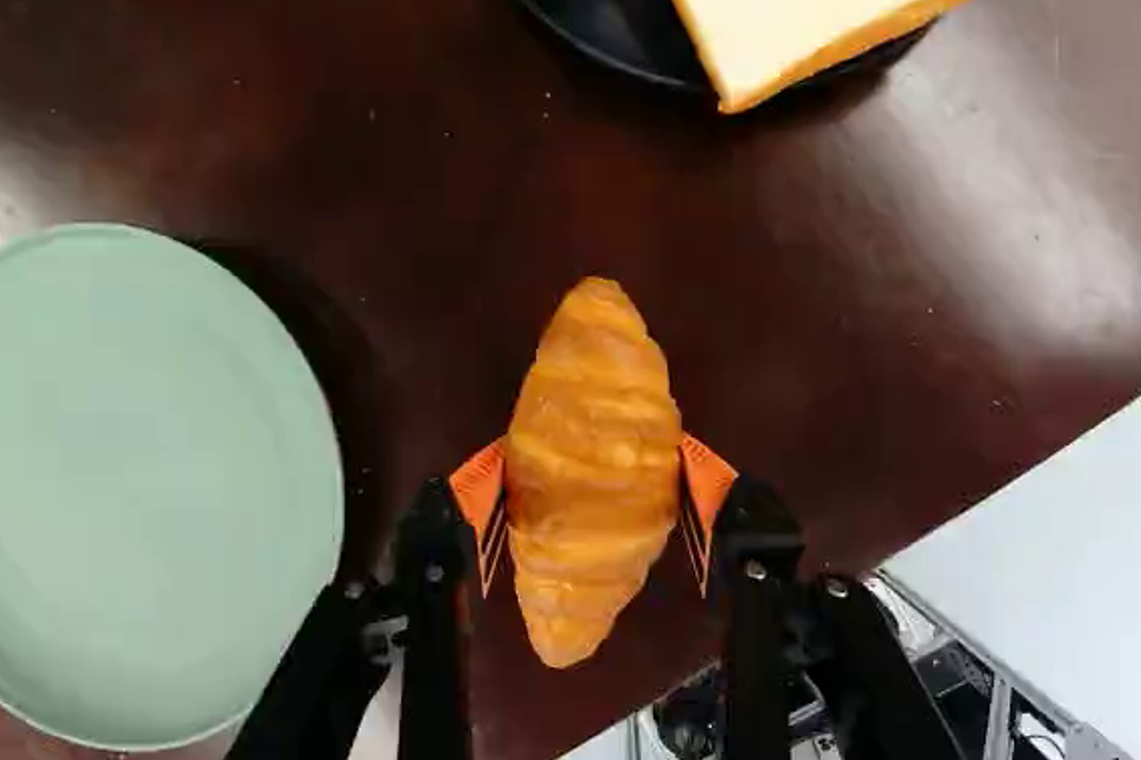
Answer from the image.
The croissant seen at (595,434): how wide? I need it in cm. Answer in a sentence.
Measured across, the croissant seen at (595,434) comes to 5.7cm.

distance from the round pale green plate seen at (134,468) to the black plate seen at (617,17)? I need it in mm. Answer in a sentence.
The black plate seen at (617,17) lies at a distance from the round pale green plate seen at (134,468) of about 318mm.

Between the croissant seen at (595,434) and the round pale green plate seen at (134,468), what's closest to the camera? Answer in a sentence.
Of the two, the croissant seen at (595,434) and the round pale green plate seen at (134,468), the one nearest the camera is the croissant.

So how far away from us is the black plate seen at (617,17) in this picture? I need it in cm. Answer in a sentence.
The black plate seen at (617,17) appears at a camera distance of 21.5cm.

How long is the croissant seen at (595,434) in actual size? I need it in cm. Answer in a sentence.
The estimate for the length of the croissant seen at (595,434) is 13.6cm.

